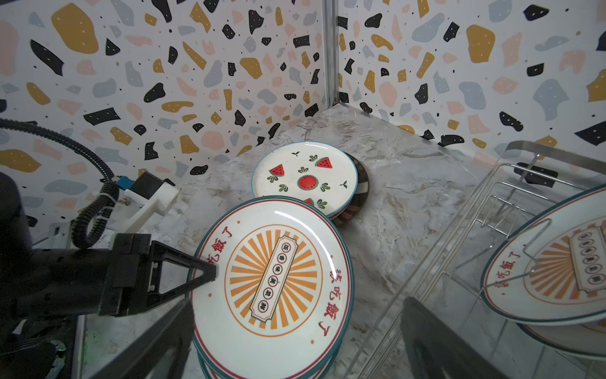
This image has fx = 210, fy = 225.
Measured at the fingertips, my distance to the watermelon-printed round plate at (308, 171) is 13.9 inches.
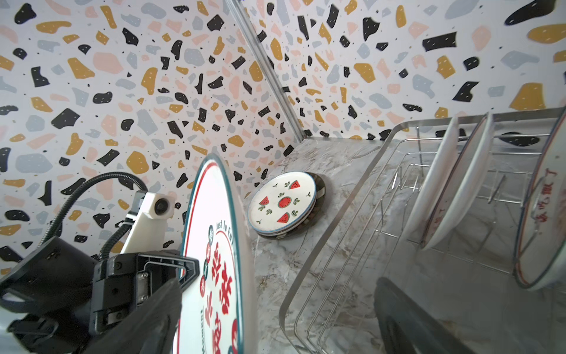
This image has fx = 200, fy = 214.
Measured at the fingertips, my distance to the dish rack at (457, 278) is 12.3 inches.
